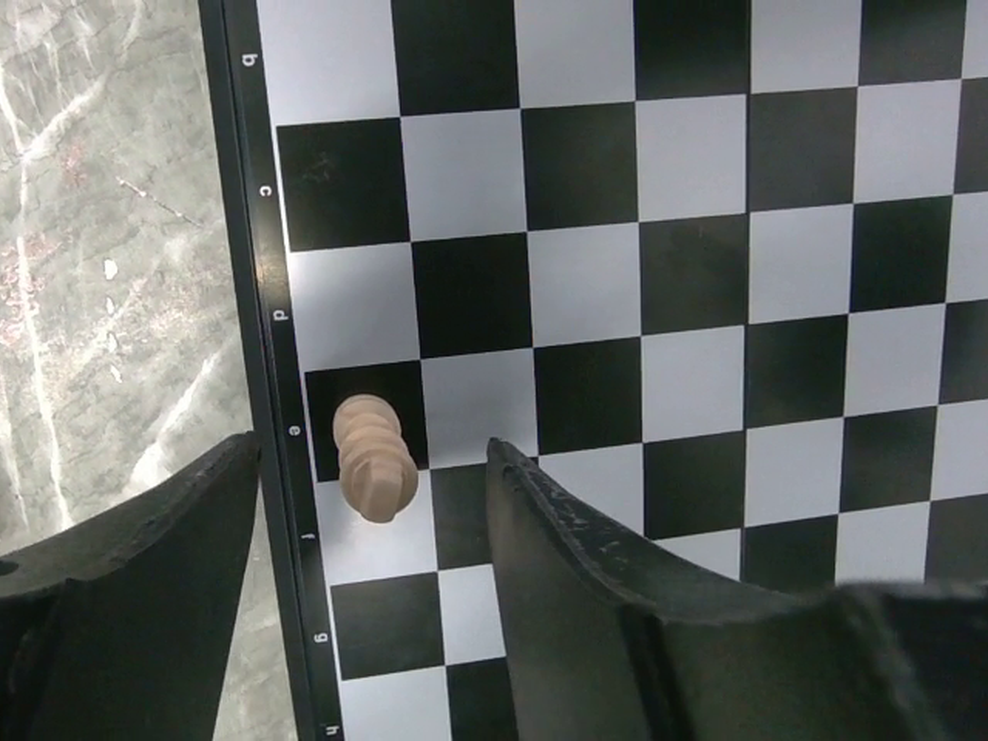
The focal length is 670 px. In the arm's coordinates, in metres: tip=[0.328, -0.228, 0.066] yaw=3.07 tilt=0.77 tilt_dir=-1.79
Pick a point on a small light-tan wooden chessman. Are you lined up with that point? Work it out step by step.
Small light-tan wooden chessman: at (375, 466)
Spot straight below the gripper: (372, 452)
Offset right in the picture: about 0.000 m
Offset up in the picture: about 0.001 m
Picture right, in the arm's axes = (cos(yaw), sin(yaw)) = (cos(3.07), sin(3.07)) = (-0.997, 0.072)
Picture up, in the arm's axes = (-sin(yaw), cos(yaw)) = (-0.072, -0.997)
Move = offset right * picture right + offset up * picture up = 0.000 * (-0.997, 0.072) + 0.001 * (-0.072, -0.997) = (0.000, -0.001) m
Target = tip + move = (0.328, -0.228) + (0.000, -0.001) = (0.328, -0.229) m
Length of the move = sqrt(0.000^2 + (-0.001)^2) = 0.001 m
Lined up (within 0.02 m)? 0.001 < 0.02, so yes
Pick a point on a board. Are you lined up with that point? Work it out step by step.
Board: at (649, 230)
Spot straight below the gripper: (372, 452)
Offset right in the picture: about 0.079 m
Offset up in the picture: about 0.053 m
Picture right, in the arm's axes = (cos(yaw), sin(yaw)) = (cos(3.07), sin(3.07)) = (-0.997, 0.072)
Picture up, in the arm's axes = (-sin(yaw), cos(yaw)) = (-0.072, -0.997)
Move = offset right * picture right + offset up * picture up = 0.079 * (-0.997, 0.072) + 0.053 * (-0.072, -0.997) = (-0.083, -0.047) m
Target = tip + move = (0.328, -0.228) + (-0.083, -0.047) = (0.245, -0.275) m
Length of the move = sqrt((-0.083)^2 + (-0.047)^2) = 0.095 m
Lined up (within 0.02 m)? 0.095 >= 0.02, so no
